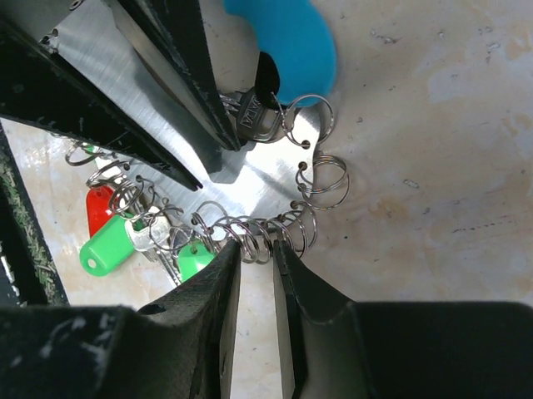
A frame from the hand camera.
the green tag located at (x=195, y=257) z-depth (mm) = 172
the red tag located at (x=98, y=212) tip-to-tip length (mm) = 24
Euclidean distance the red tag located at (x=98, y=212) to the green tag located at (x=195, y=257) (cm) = 6.7
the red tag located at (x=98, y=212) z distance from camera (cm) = 18.9
